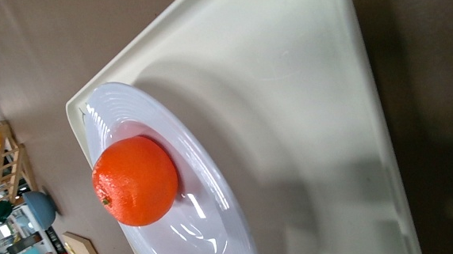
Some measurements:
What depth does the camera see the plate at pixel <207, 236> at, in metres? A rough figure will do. 0.28m
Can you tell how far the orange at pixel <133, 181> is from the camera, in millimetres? 226mm
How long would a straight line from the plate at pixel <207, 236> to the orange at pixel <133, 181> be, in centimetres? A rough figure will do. 9cm
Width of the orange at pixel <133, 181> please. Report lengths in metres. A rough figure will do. 0.07m
